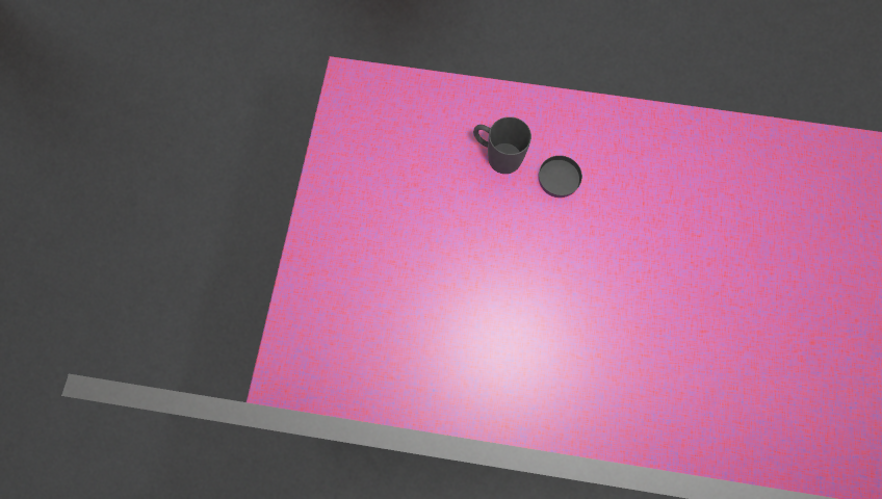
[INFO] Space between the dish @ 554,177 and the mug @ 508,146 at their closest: 3.4 cm
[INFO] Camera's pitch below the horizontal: 73°
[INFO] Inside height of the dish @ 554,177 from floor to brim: 1.5 cm
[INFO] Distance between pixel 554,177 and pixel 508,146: 10.7 cm
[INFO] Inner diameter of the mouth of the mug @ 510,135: 7.1 cm
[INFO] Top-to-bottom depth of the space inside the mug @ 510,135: 9.1 cm
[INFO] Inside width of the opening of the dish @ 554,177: 7.8 cm
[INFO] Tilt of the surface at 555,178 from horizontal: 0°
